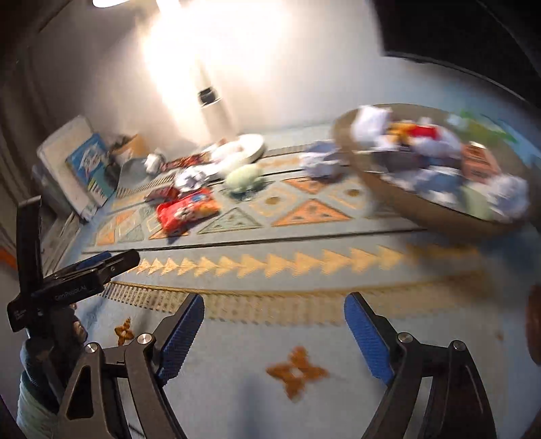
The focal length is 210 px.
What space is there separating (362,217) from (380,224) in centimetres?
2.1

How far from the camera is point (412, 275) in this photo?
149 millimetres

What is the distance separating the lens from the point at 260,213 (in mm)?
250

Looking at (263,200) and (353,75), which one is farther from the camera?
(353,75)

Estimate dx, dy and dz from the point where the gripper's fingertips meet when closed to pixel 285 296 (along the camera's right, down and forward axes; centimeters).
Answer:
(1.0, 1.2, 4.3)

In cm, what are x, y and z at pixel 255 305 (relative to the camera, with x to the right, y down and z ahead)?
(-1.5, 5.7, 17.3)

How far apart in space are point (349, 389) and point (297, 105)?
46.7 centimetres

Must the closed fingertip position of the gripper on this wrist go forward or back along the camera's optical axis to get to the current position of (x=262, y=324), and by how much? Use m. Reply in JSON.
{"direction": "forward", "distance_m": 0.031}

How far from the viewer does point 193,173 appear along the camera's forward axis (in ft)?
0.955

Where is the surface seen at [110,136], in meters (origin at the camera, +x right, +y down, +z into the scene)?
(-0.502, -0.318, 0.440)

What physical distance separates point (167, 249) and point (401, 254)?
273 mm

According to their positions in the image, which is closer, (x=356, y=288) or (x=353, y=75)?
(x=356, y=288)

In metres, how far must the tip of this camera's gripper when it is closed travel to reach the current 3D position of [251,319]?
0.052

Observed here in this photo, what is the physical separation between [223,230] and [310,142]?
0.227 meters

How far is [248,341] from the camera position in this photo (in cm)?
15.3

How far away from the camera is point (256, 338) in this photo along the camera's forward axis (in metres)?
0.154

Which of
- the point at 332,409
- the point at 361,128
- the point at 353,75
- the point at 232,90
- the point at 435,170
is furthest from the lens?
the point at 232,90

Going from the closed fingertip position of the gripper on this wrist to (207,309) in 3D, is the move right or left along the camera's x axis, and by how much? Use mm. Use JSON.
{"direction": "left", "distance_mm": 62}

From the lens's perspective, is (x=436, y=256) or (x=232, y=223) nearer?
(x=436, y=256)

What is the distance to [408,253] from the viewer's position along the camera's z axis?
16.3cm

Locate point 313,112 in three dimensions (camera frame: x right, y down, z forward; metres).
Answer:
(0.087, -0.269, 0.378)

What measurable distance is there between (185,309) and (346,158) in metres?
0.166

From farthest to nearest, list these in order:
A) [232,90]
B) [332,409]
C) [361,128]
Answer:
1. [232,90]
2. [361,128]
3. [332,409]

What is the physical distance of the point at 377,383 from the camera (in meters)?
0.105

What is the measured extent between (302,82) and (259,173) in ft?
0.799

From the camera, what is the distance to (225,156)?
304 mm

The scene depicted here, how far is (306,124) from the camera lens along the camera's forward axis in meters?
0.401
